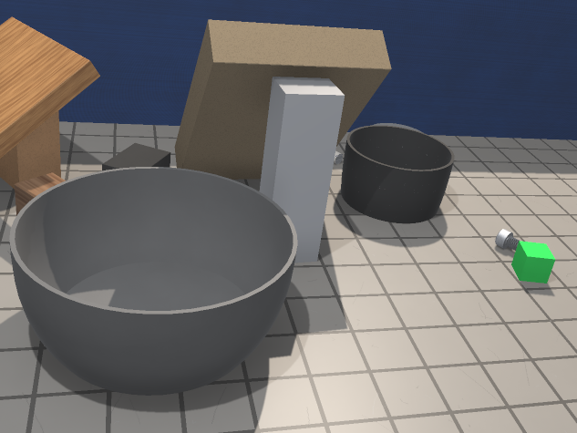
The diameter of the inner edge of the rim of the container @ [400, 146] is 4.4 in.
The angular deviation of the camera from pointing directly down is 61 degrees.
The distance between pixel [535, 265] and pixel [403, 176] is 6.0 in.
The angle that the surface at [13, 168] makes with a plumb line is 0 degrees.
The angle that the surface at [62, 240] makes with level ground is 77 degrees.
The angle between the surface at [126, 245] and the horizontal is 67 degrees.
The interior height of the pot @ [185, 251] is 3.1 in.
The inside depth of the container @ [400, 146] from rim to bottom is 2.4 in.
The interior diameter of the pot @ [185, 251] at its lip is 7.4 in.
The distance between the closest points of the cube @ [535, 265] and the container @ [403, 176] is 3.9 in.
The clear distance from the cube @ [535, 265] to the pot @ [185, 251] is 9.7 in.
